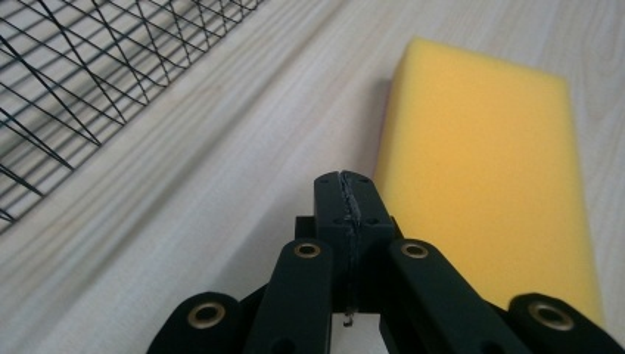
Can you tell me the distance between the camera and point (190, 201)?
12.7cm

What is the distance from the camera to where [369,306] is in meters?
0.08

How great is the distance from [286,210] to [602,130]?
170mm

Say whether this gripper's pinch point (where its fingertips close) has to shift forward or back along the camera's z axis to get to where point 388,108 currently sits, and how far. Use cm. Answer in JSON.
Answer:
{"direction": "forward", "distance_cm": 2.6}

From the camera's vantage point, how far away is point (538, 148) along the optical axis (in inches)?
4.79

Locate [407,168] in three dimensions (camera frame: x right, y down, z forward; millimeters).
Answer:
(33, -3, 113)

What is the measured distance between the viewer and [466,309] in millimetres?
53

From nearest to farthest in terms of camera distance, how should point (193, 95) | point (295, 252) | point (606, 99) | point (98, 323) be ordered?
point (295, 252), point (98, 323), point (193, 95), point (606, 99)

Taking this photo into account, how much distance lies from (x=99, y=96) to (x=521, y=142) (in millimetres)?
178

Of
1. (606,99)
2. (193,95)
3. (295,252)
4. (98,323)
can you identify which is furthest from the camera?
(606,99)

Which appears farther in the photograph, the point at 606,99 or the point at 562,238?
the point at 606,99

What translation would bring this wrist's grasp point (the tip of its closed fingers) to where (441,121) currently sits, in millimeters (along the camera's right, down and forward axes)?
(40, -29, 8)

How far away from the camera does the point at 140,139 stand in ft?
0.44

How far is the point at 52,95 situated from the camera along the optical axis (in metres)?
0.14

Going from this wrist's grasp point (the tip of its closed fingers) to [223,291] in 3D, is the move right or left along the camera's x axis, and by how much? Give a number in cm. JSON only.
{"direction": "left", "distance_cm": 4.2}

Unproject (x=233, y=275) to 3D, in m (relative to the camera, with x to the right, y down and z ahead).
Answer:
(-0.029, 0.036, 0.117)

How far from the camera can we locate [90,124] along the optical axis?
136 mm

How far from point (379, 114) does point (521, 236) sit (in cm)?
7.9

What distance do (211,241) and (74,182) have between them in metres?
0.06

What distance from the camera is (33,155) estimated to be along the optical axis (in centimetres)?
12.7

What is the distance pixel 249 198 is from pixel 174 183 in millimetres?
31

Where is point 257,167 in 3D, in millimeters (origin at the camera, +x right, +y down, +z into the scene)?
(-24, -4, 136)

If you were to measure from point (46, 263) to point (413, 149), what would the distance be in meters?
0.14

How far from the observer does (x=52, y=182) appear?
0.12 meters

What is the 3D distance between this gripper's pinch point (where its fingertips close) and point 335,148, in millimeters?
37

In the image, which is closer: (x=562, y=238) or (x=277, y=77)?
(x=562, y=238)

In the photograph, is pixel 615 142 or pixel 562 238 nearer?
pixel 562 238
